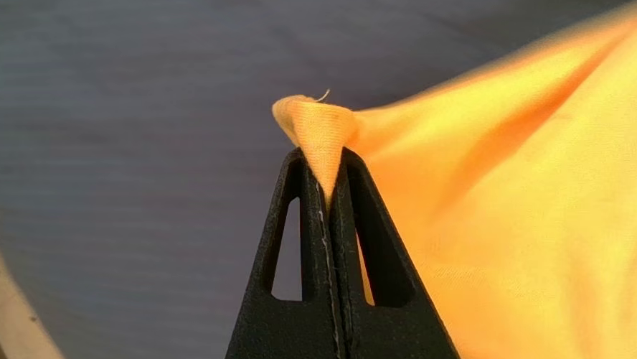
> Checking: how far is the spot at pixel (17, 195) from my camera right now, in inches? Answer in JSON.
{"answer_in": 8.6}
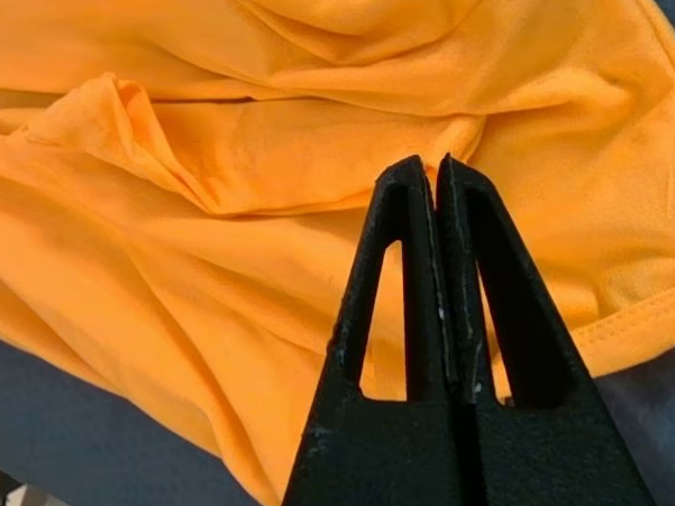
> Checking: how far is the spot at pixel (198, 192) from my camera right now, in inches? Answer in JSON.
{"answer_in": 9.9}
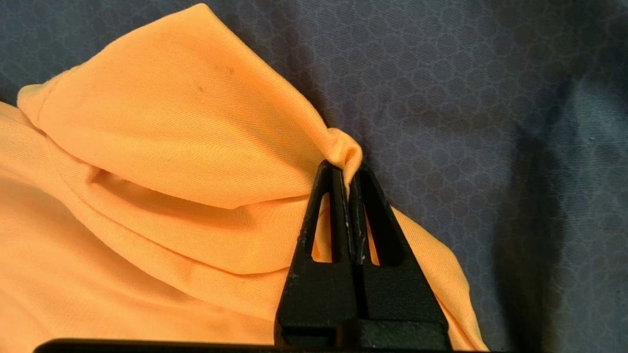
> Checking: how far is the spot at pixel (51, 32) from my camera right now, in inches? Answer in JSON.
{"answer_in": 5.1}
